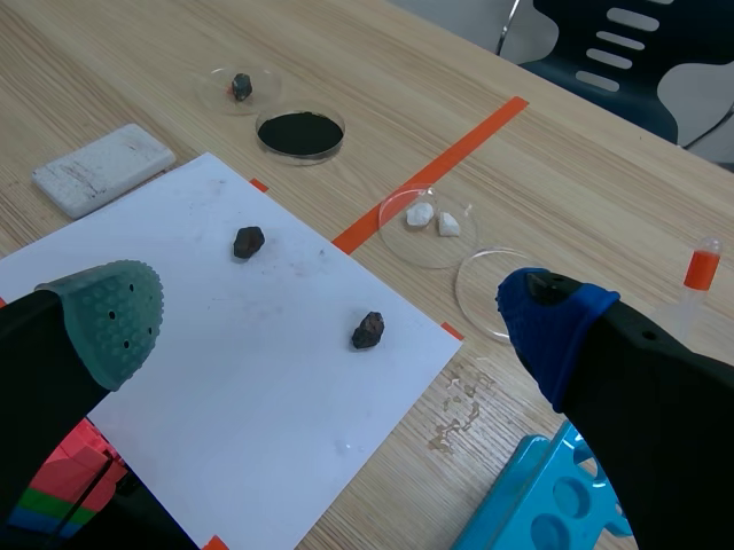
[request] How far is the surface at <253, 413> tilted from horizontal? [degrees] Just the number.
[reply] 0
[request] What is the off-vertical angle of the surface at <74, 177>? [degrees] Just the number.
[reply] 88
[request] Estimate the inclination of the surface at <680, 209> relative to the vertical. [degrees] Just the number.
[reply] 90
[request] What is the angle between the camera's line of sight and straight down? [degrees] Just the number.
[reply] 35
